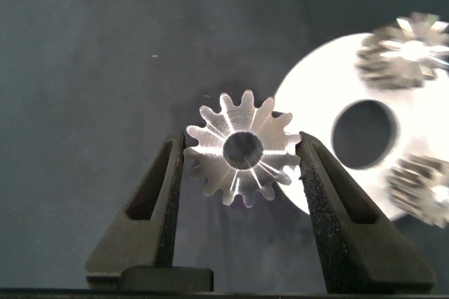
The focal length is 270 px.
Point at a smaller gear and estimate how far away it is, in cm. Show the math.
Position in the image: (405, 49)
Opposite edges: (391, 25), (423, 83)
Apparent span = sqrt((423 - 391)^2 + (83 - 25)^2) = 66 px
Physical span: about 4.3 cm
Depth = focal length * physical span / apparent span = 270 * 4.3 / 66 = 17.6 cm
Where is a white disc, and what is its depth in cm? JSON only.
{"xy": [322, 88], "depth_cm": 19.2}
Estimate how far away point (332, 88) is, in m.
0.193
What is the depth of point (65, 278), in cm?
20.6
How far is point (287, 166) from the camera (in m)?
0.113
